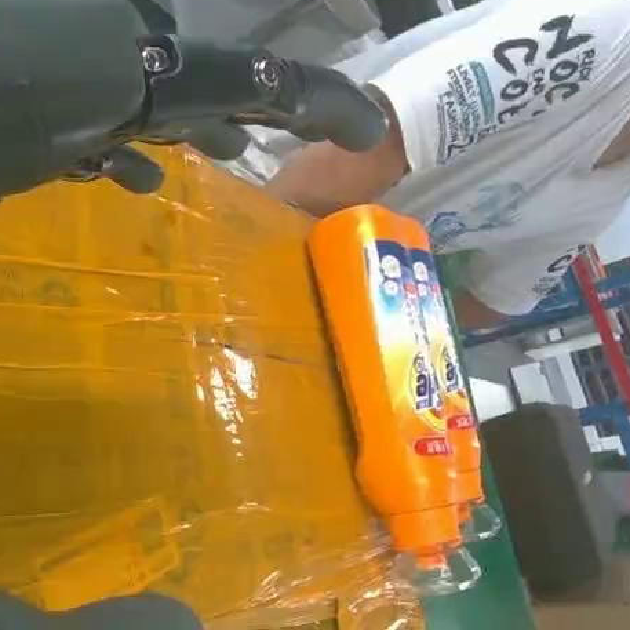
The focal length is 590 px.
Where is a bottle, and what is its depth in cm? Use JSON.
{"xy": [407, 465], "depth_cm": 42.8}
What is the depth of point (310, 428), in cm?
43.2
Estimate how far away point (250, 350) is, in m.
0.40
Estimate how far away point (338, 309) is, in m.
0.48
